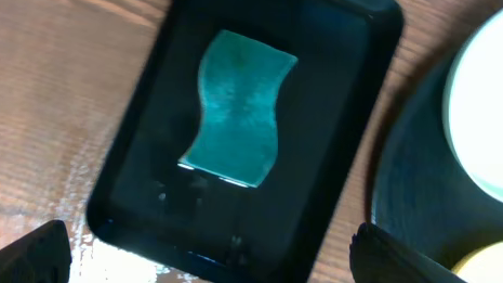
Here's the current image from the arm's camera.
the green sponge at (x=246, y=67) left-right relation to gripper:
Right.
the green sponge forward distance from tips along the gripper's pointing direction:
21 cm.
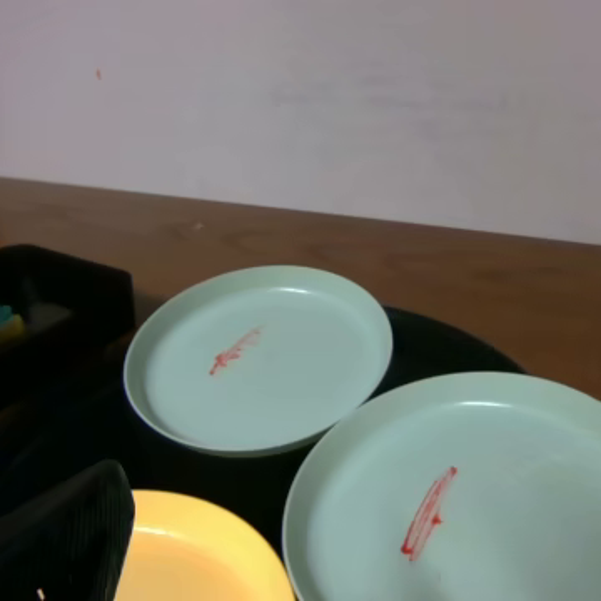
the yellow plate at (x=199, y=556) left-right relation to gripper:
Left.
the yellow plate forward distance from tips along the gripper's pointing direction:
12 cm.
